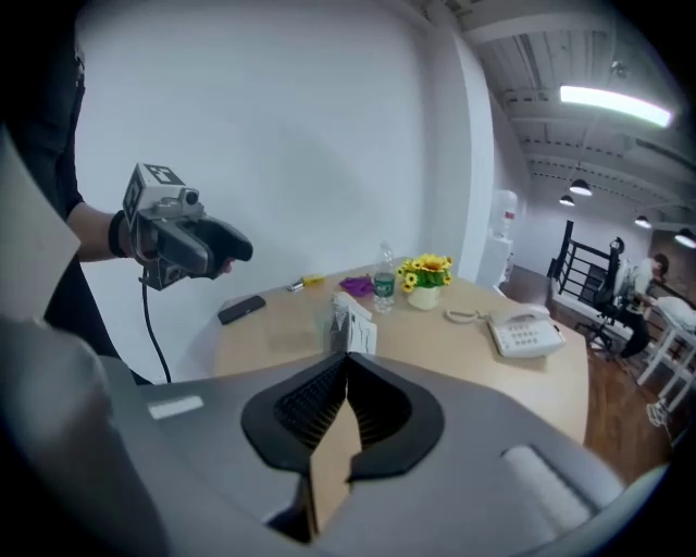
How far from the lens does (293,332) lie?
1.474 feet

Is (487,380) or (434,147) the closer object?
(487,380)

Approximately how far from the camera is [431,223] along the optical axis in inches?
43.06

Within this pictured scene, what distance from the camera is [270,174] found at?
52.5 cm

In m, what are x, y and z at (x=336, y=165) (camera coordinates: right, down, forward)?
(-0.054, -0.471, 0.636)

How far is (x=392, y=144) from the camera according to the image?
0.72m

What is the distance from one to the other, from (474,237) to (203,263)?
1421 mm

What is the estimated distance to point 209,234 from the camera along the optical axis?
18.3cm

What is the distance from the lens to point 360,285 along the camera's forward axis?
0.62 metres

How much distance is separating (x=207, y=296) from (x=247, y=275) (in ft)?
0.63

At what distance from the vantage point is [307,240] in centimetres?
69.6

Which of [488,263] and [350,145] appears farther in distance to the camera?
[488,263]

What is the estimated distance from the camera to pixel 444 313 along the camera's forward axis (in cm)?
49.6

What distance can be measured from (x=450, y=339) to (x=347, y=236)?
612 millimetres

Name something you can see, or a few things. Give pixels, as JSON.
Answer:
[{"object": "packet", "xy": [356, 325]}]

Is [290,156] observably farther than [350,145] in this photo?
No

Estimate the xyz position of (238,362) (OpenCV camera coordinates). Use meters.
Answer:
(-0.277, 0.221, 0.338)

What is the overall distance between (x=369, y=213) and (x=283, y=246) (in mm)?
451
